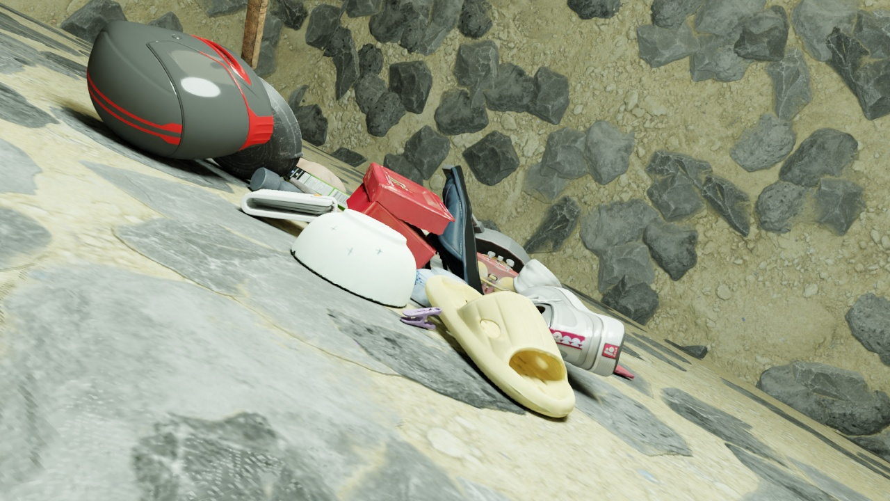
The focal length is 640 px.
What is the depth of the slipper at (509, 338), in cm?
70.5
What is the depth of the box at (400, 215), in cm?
93.9
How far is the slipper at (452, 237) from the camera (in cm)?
99.0
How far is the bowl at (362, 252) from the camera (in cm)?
76.0
